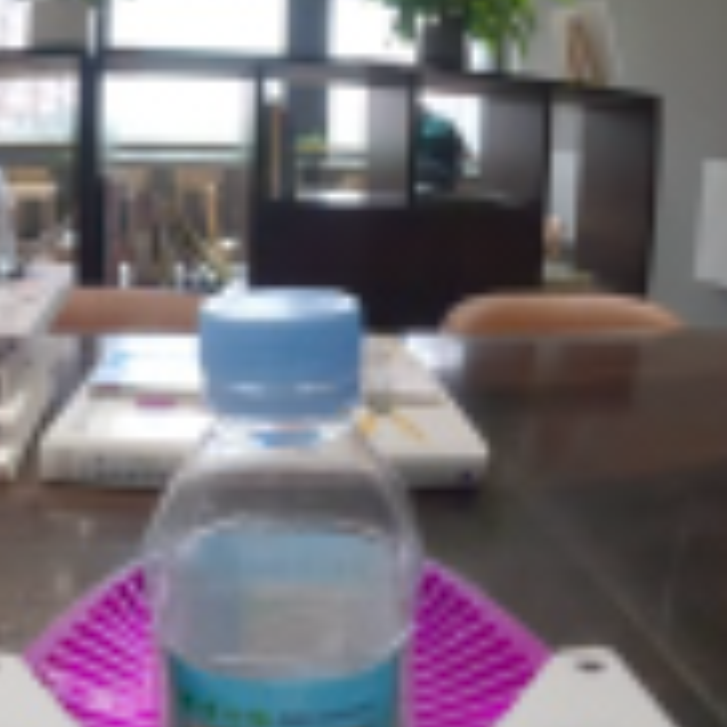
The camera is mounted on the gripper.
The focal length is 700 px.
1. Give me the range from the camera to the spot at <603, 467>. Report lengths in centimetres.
48.7
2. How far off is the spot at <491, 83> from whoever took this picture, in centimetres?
159.4
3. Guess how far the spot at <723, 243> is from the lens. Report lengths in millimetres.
3549
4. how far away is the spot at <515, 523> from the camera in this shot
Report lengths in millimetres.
408
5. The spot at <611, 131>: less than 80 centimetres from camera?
No.
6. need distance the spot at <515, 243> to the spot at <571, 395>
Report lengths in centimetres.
113.1
